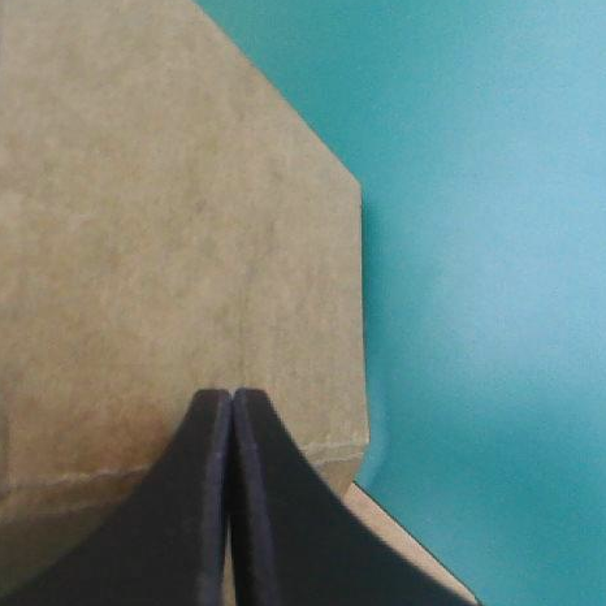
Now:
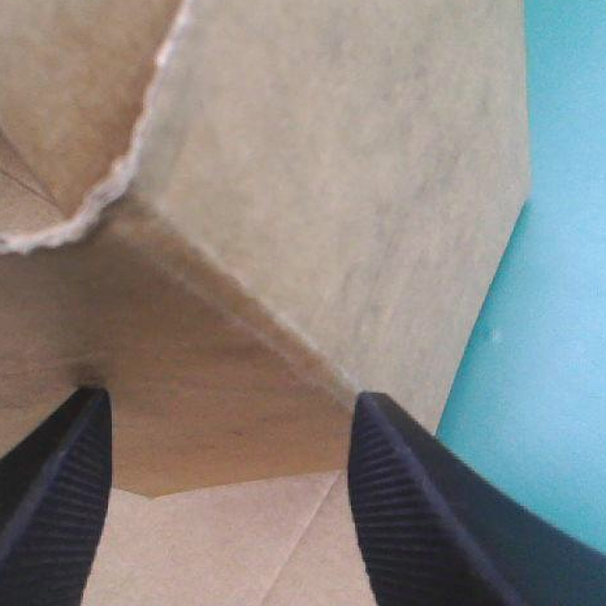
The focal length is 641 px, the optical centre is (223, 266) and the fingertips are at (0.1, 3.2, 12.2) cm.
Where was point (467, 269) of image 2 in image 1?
[330, 289]
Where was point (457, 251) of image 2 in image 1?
[312, 285]
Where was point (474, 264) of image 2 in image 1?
[335, 281]
